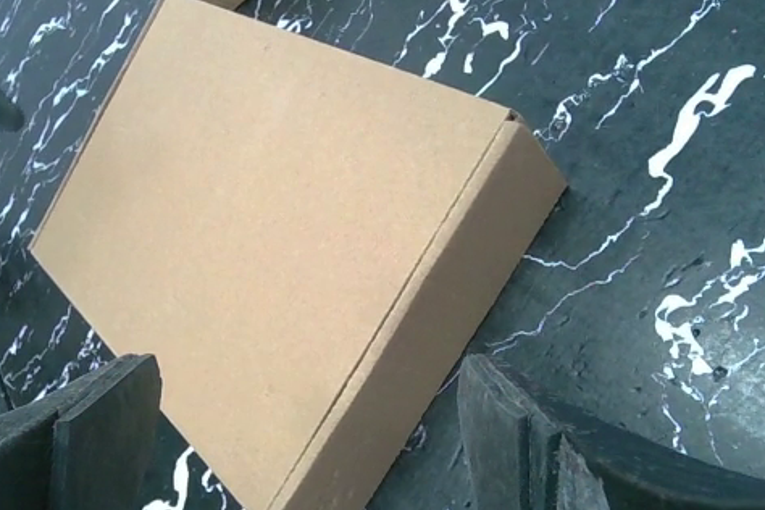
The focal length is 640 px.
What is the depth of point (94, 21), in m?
0.552
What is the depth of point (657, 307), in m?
0.239
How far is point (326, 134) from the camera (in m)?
0.271
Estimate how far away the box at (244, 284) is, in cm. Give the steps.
Actual size: about 17.9 cm
Opposite edges: (164, 414), (381, 64)
Size in pixels = sqrt((381 - 164)^2 + (414 - 64)^2) = 412 px
Distance = focal length * actual size / size in pixels = 640 * 17.9 / 412 = 27.8 cm
